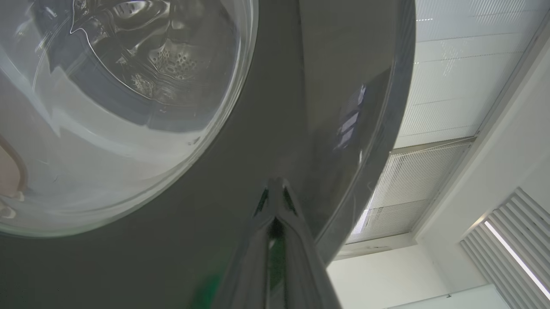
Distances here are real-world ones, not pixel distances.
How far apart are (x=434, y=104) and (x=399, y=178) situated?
2.652 feet

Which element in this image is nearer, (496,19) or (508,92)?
(496,19)

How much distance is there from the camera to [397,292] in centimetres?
223.8

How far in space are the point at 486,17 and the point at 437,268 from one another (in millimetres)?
2458

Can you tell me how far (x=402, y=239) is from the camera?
9.087 ft

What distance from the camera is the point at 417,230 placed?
2687 millimetres

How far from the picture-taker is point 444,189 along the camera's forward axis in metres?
2.26

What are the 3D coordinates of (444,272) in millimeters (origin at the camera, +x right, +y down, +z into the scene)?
(1880, 1200, 2280)

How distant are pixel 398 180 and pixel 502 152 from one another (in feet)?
2.80

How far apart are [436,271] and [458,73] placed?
2125 millimetres

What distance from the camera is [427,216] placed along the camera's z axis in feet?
8.19

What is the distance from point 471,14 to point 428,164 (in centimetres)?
129.0

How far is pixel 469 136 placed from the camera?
6.059 ft

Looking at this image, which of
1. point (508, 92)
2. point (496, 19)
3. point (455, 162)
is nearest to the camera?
point (496, 19)

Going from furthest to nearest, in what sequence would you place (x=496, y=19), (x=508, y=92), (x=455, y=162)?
1. (x=455, y=162)
2. (x=508, y=92)
3. (x=496, y=19)

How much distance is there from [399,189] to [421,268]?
1010 mm

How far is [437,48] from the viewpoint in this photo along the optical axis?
1.30 metres

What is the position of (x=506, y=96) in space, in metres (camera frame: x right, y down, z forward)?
(1.826, -0.558, 1.574)

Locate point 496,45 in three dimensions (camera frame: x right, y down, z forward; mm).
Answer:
(1488, -826, 1329)

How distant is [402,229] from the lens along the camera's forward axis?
2.81 metres

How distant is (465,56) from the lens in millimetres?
1357

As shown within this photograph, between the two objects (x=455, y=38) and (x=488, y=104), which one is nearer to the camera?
(x=455, y=38)
